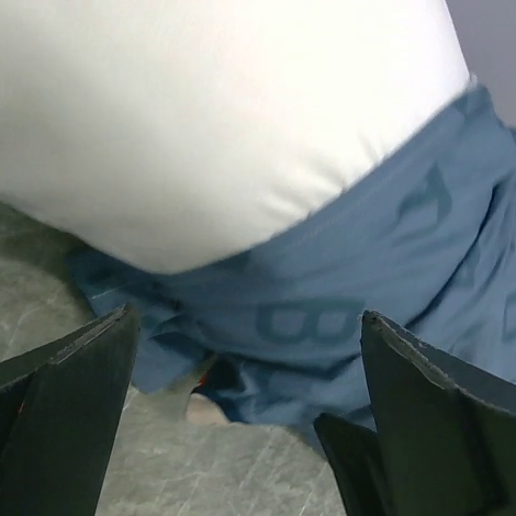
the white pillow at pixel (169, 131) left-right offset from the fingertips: left by 3.0cm
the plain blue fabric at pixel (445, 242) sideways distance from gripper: right by 10.5cm
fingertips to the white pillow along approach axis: 5.6cm
